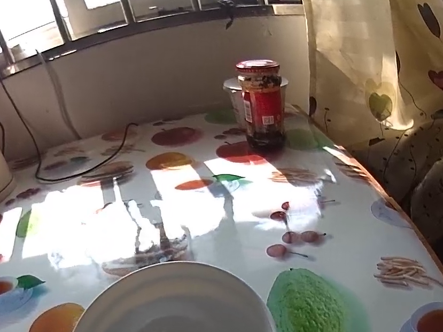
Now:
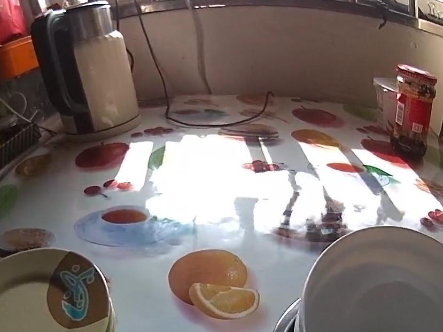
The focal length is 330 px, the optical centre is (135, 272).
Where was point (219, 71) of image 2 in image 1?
[83, 114]
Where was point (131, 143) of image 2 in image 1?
[4, 212]
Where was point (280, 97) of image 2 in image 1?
[143, 125]
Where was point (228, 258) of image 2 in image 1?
[74, 309]
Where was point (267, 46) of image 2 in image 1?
[122, 79]
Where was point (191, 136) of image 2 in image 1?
[54, 193]
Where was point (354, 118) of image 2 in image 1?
[214, 125]
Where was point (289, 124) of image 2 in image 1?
[146, 153]
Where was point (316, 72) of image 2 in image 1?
[173, 90]
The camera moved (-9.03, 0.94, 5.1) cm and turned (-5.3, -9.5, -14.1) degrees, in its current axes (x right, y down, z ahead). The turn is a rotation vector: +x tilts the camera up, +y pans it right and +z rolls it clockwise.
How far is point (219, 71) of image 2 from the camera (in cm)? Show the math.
Match in image 1: (83, 114)
Lens distortion: too large to triangulate
Depth ≈ 58.3 cm
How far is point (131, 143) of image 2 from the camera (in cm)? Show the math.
Match in image 1: (4, 212)
Lens distortion: too large to triangulate
Depth ≈ 48.4 cm
